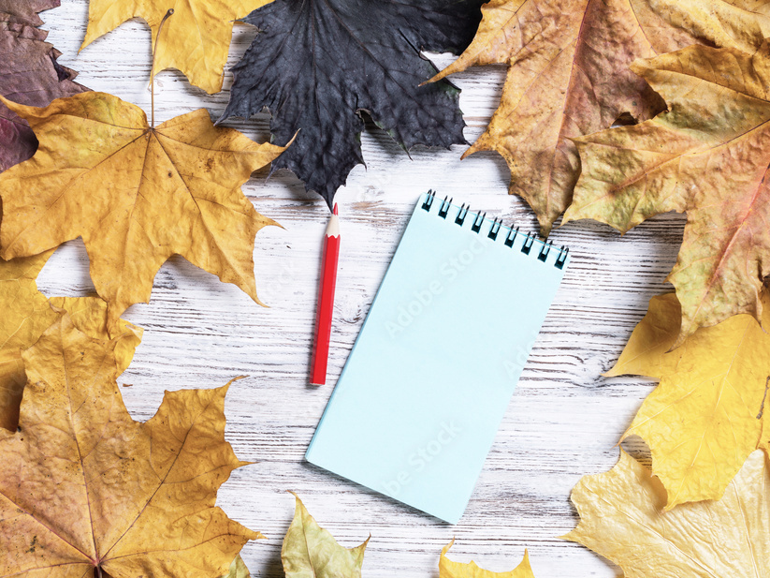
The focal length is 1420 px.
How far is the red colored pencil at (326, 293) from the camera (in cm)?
66.4
